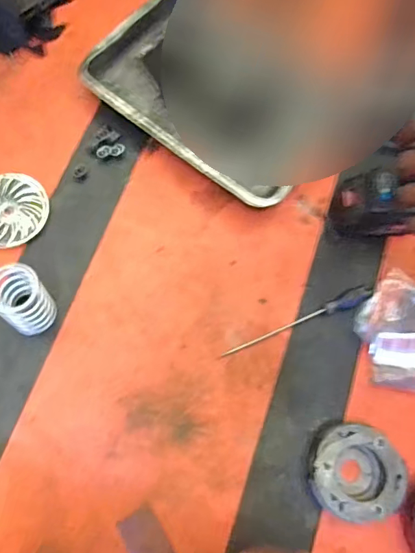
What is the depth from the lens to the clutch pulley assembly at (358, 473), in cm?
57.3
